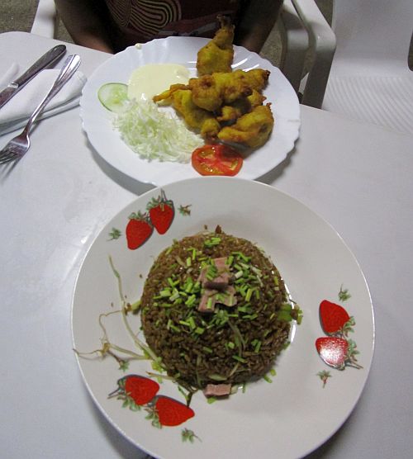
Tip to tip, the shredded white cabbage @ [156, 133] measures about 0.095 meters.
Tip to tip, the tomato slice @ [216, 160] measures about 0.058 meters.
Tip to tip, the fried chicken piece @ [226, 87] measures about 0.092 meters.
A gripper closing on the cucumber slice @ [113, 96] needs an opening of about 0.038 meters.
